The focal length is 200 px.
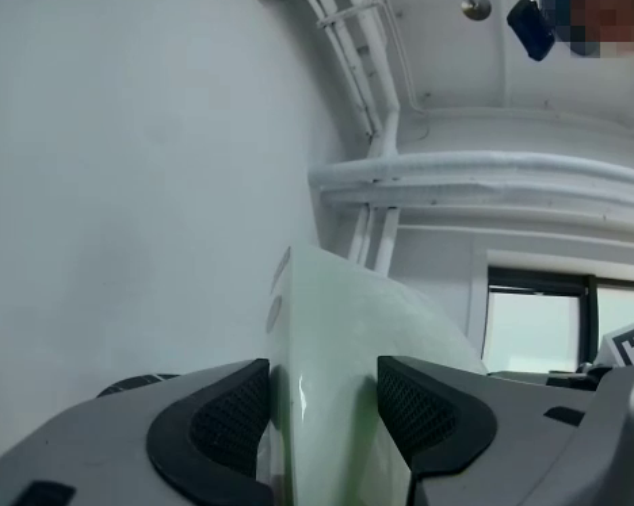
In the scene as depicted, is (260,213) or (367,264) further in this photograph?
(367,264)

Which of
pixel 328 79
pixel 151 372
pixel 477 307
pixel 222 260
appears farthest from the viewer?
pixel 328 79

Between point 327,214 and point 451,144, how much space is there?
1.12 meters

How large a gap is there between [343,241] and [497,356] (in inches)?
55.83

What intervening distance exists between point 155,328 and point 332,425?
0.80 m

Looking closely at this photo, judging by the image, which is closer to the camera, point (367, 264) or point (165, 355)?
point (165, 355)

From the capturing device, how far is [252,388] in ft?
0.23

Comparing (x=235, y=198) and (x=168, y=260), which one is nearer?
(x=168, y=260)

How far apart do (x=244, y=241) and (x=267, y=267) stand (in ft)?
0.67

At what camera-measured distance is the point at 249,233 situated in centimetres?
95.0

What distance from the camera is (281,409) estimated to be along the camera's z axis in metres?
0.07

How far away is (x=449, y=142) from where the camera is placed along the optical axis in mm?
1305

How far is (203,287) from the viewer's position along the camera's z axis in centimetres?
76.4

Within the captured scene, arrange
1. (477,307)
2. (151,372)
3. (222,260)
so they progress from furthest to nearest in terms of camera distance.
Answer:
1. (477,307)
2. (222,260)
3. (151,372)

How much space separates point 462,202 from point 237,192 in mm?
1183

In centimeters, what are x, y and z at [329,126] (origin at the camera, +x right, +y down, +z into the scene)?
(9.7, -98.0, 144.2)

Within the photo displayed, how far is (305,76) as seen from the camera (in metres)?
1.14

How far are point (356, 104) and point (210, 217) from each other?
130.3 cm

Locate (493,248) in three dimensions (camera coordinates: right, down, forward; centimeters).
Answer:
(109.6, -3.9, 103.5)

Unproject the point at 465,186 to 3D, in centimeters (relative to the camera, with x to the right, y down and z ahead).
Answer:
(80.4, -37.2, 94.4)

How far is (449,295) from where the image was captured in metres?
1.07

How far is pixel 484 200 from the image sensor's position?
92.4 centimetres

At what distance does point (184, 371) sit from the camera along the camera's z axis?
678 mm
